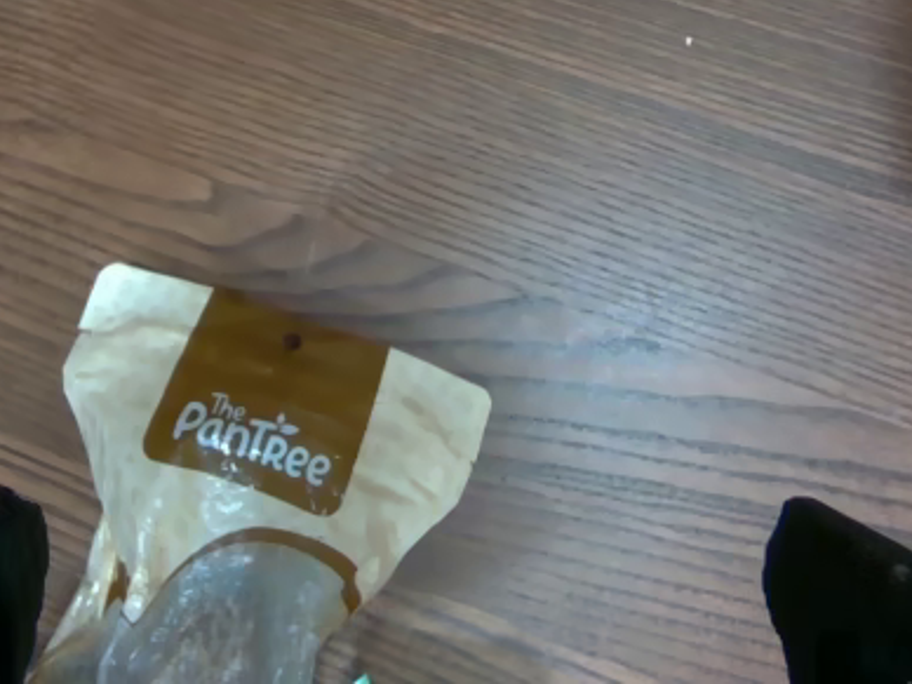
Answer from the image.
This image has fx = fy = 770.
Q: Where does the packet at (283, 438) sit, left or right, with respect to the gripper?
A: Left.
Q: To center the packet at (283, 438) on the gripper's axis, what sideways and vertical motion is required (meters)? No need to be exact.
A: 0.04 m left, 0.09 m down.
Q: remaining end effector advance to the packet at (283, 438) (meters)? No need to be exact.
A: 0.13 m.
